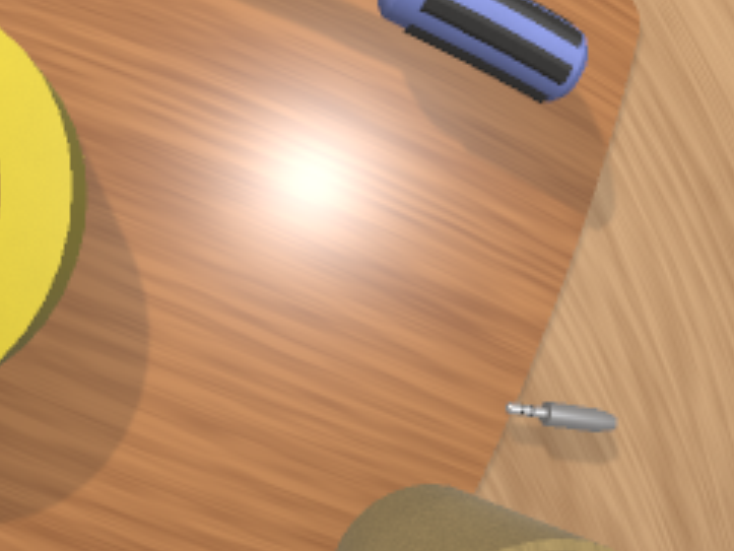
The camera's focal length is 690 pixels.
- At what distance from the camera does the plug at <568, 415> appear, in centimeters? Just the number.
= 20.8
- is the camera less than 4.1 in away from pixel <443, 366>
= No
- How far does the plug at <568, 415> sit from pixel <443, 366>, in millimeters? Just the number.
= 44
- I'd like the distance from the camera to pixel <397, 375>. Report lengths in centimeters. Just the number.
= 20.2
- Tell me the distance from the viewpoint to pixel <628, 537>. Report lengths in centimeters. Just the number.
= 22.8
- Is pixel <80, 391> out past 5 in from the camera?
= Yes
